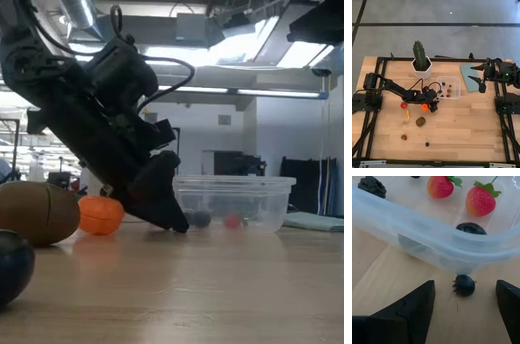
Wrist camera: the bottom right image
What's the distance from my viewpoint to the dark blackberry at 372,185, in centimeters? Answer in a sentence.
The camera sees the dark blackberry at 372,185 at a depth of 14.2 cm.
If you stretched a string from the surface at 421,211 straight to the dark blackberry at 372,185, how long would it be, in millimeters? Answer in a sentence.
The dark blackberry at 372,185 lies at a distance from the surface at 421,211 of about 49 mm.
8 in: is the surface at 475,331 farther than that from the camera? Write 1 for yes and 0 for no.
0
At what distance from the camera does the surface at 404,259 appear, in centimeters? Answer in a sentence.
From the lens, the surface at 404,259 is about 13.1 cm away.
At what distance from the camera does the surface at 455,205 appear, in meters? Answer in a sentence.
The z-distance from the camera to the surface at 455,205 is 0.159 m.
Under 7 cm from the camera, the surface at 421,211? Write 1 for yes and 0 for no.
0
